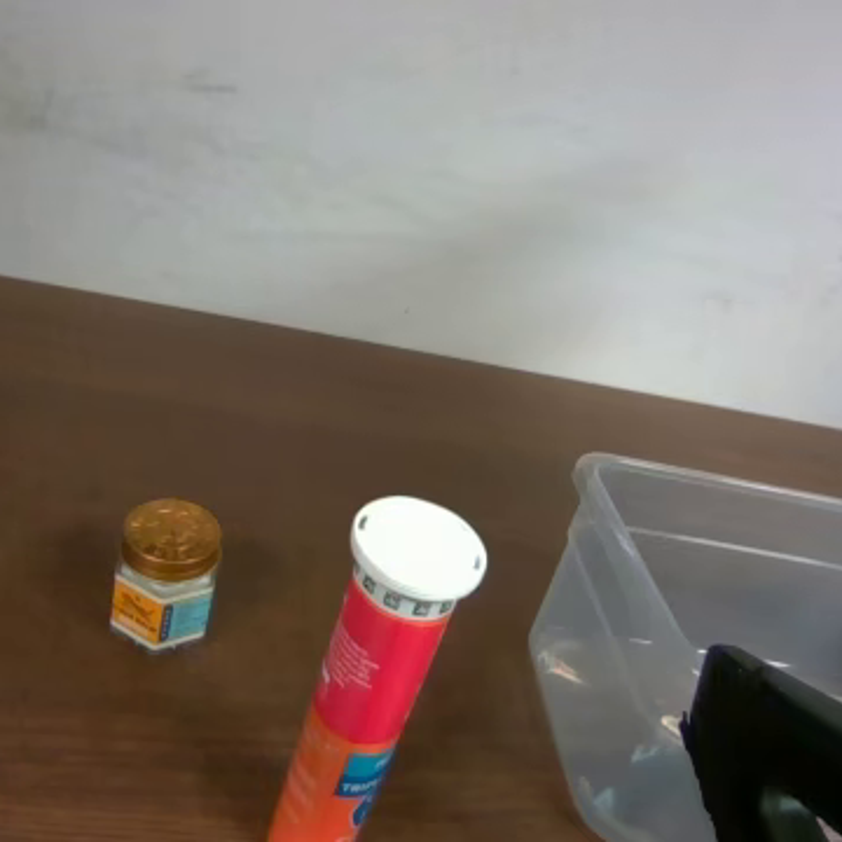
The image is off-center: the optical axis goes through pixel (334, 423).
Compute the position of the small gold-lidded jar relative to the camera in centimeters. Axis convention: x right, y down, z forward. (-6.3, 4.3, 30.2)
